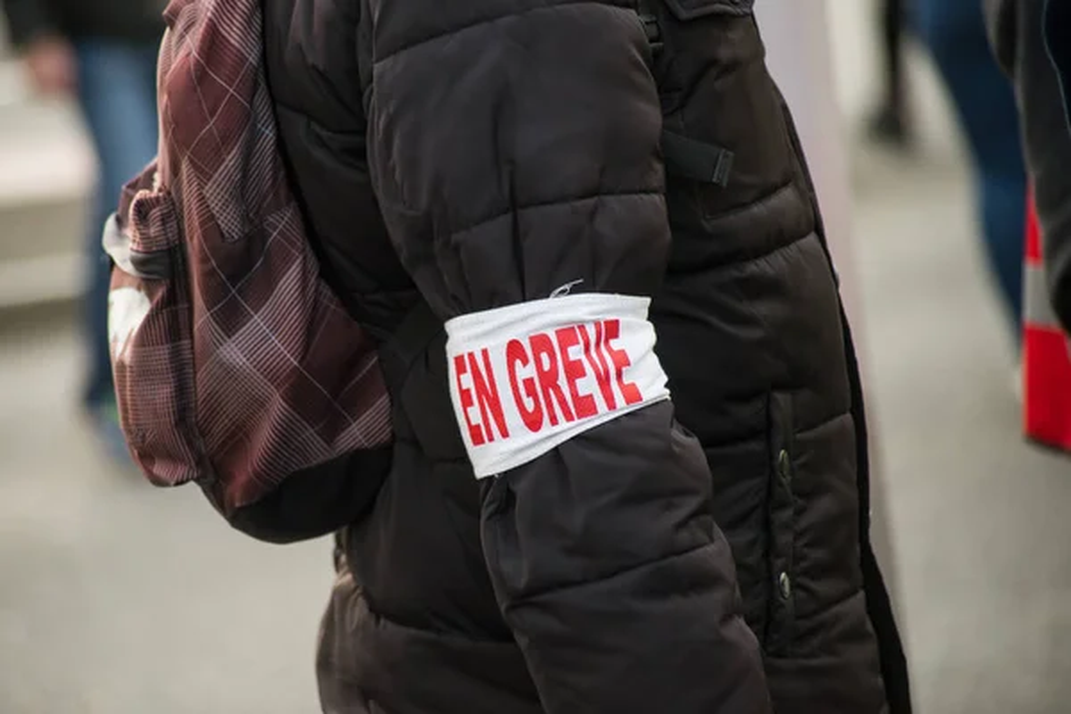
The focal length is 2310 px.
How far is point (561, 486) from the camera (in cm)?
185.8
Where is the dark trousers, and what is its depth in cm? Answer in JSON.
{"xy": [118, 161], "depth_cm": 493.4}
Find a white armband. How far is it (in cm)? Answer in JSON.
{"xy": [548, 373], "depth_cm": 186.2}
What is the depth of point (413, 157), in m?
1.85
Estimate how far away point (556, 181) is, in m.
1.84
